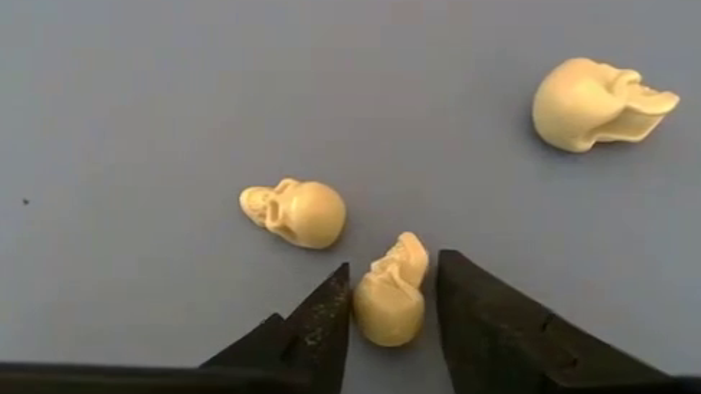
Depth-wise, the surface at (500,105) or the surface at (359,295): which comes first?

surface at (359,295)

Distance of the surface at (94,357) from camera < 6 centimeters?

no

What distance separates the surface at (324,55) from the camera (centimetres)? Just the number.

13

